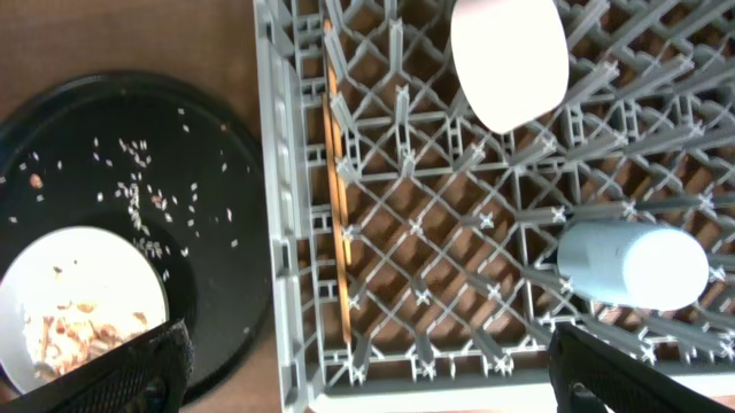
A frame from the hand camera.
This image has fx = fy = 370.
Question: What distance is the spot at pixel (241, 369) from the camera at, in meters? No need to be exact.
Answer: It's roughly 0.38 m from the lens.

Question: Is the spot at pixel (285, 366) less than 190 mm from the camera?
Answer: no

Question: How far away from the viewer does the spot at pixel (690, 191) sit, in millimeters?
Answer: Close to 352 mm.

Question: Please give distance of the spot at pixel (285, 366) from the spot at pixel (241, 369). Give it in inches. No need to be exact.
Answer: About 5 in apart.

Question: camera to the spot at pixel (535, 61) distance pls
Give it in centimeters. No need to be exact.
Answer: Roughly 27 cm from the viewpoint.

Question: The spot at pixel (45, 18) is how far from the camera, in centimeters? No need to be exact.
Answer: 43 cm or so.

